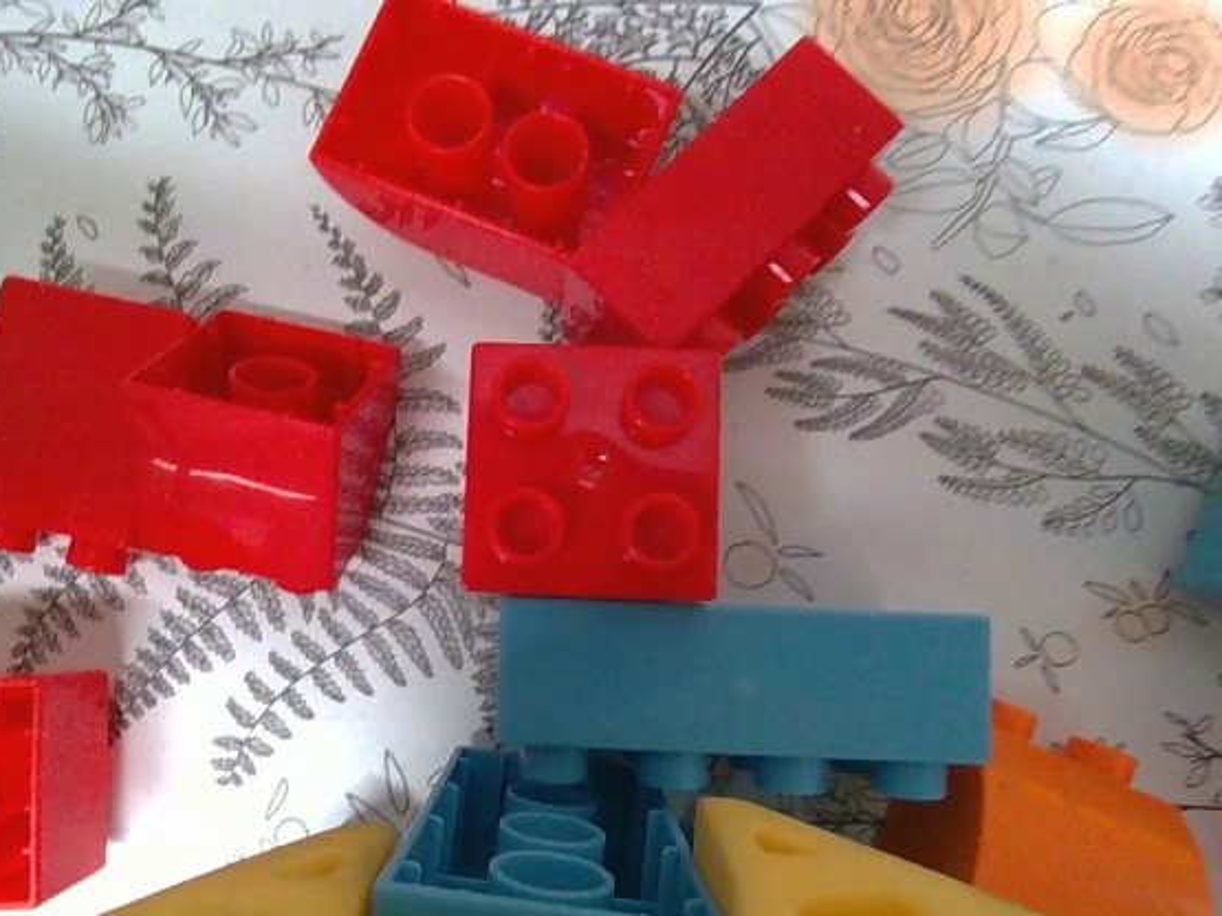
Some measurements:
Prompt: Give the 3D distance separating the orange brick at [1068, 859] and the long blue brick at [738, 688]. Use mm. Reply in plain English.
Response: Looks like 48 mm.

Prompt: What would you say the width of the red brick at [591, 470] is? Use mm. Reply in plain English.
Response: Around 31 mm, I'd say.

